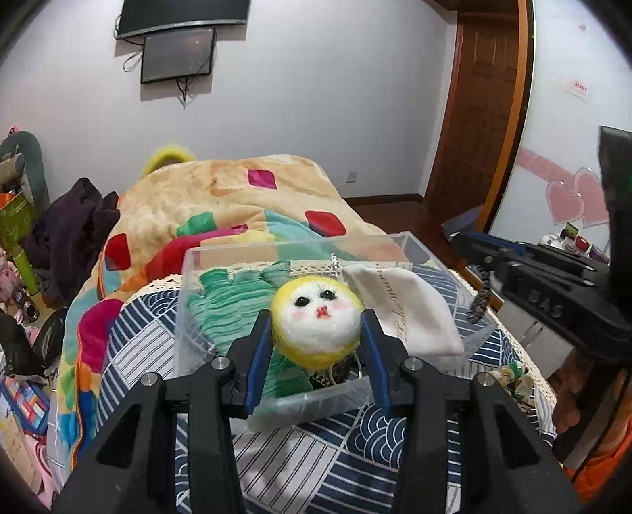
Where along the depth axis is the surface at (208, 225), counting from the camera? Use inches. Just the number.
19.1
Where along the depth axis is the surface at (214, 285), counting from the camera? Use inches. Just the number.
6.7
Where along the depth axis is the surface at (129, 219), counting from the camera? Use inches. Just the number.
19.1
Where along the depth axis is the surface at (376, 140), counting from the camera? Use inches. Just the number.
67.1
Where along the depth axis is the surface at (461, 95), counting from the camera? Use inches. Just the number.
57.5
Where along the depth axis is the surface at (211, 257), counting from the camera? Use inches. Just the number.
8.9
